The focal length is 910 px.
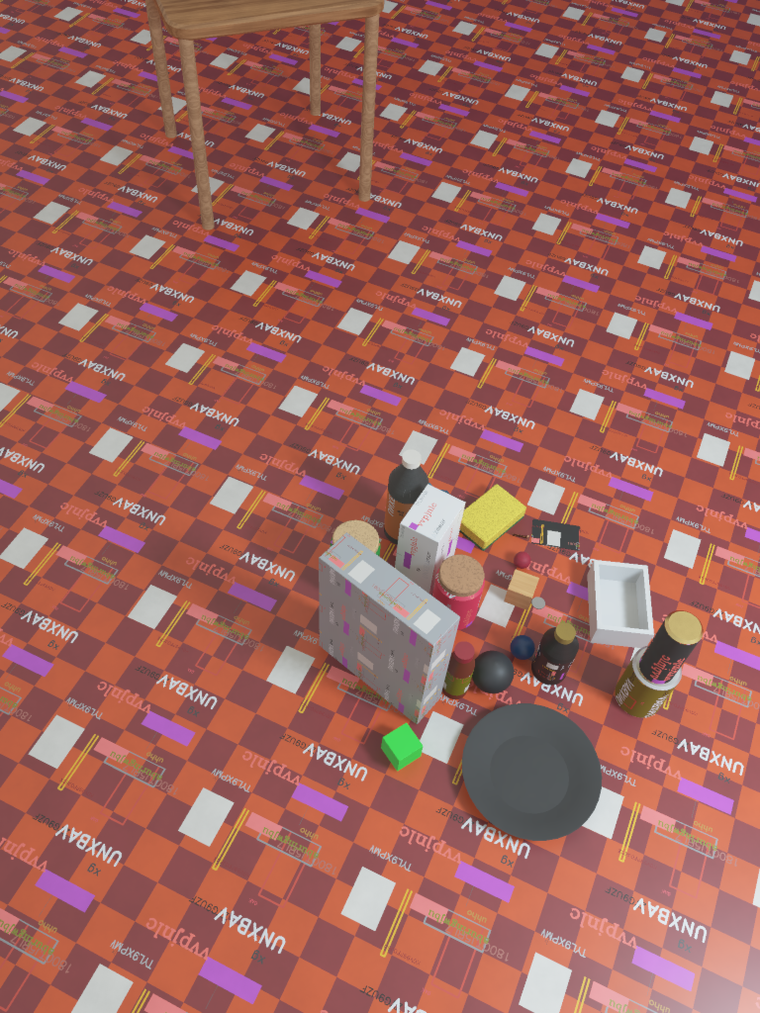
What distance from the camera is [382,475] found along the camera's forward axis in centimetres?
168.0

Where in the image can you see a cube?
(521, 590)

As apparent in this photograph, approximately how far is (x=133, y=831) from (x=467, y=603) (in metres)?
0.59

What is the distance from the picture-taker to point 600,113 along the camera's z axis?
244.6cm

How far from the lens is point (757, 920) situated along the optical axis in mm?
1255

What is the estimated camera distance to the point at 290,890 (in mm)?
1247

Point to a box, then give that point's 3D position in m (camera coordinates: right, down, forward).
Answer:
(428,536), at (0.075, 0.046, 1.395)

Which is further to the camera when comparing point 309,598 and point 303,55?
point 303,55

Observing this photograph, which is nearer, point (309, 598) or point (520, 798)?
point (520, 798)

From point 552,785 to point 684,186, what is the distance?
1603mm

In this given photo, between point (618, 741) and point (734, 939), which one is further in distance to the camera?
point (618, 741)

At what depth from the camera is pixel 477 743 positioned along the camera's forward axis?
1.37m

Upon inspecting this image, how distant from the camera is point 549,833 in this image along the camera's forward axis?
1.29m

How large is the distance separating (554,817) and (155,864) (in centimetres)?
56.8

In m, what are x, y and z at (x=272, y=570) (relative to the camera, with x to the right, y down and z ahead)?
(-0.183, 0.109, 1.548)

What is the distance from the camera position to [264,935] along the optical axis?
121.2cm

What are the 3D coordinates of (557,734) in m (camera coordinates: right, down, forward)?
(0.271, 0.349, 1.388)

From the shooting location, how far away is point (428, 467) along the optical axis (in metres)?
1.70

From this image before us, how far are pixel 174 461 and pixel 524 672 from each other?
0.74 m
